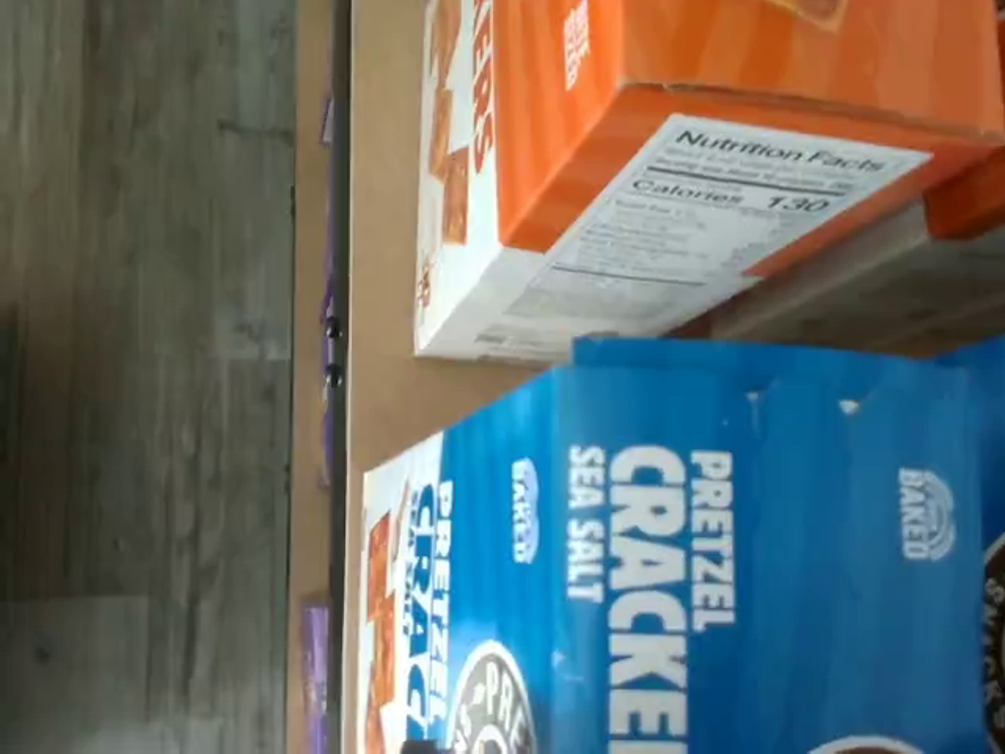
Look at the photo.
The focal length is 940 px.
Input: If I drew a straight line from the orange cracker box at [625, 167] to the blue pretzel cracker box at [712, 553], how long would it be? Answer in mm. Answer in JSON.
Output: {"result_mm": 79}
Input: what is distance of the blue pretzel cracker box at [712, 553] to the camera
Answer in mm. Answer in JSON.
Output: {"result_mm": 131}
